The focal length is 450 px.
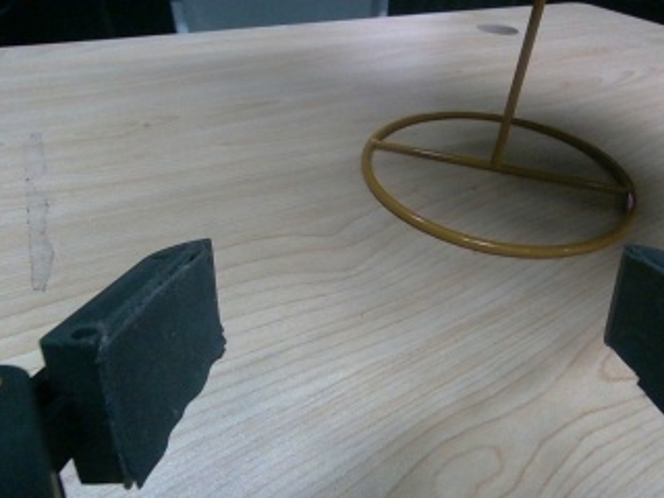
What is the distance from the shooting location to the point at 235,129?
30.9 centimetres

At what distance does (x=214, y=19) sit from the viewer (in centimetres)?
162.0

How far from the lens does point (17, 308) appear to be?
0.184 metres

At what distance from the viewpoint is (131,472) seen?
0.069 meters

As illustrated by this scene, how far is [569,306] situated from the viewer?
0.182 meters

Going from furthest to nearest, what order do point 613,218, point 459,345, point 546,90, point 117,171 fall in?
point 546,90, point 117,171, point 613,218, point 459,345

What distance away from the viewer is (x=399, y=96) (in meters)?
0.359

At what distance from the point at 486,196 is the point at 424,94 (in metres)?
0.152

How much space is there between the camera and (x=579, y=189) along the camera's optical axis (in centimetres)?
25.3

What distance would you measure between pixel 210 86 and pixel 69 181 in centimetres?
15.3

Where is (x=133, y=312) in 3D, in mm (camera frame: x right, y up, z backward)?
(-29, -9, -70)

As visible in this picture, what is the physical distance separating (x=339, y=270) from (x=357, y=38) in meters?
0.364

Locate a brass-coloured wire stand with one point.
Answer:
[496,181]

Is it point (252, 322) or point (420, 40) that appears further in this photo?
point (420, 40)

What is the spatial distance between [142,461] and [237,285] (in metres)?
0.124

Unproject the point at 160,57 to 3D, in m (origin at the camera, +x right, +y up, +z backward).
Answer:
(-0.152, 0.172, -0.418)

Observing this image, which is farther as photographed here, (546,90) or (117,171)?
(546,90)

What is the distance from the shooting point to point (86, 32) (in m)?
1.454
